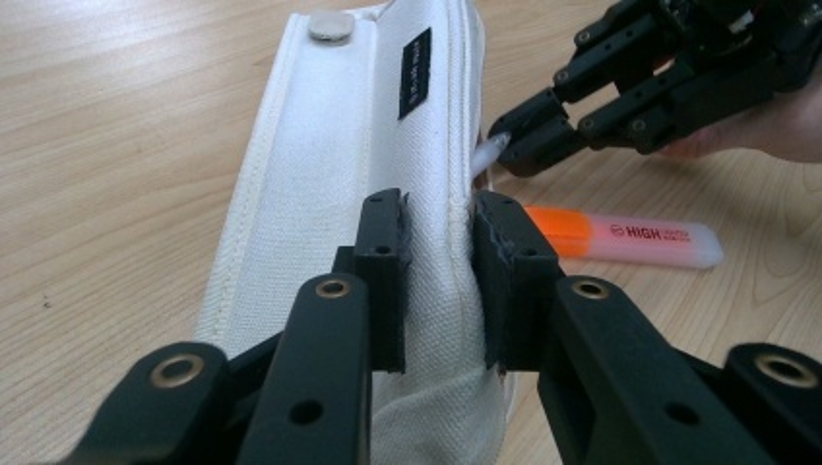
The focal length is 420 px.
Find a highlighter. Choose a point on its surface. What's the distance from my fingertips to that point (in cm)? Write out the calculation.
Where the fingertips would meet: at (448, 240), depth ≈ 11.2 cm
Highlighter: at (592, 237), depth ≈ 21.0 cm
Forward = object depth - fingertip depth = 21.0 - 11.2 = 9.8 cm
Right of the fingertips ≈ 8.1 cm
Down from the fingertips ≈ 0.0 cm
Straight-line distance = √(forward² + right² + down²) = √(9.8² + 8.1² + 0.0²) = 12.7 cm
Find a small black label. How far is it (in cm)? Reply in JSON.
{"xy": [415, 90], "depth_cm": 15.8}
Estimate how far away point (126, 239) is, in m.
0.17
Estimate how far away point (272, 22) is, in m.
0.27
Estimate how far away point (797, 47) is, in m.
0.15
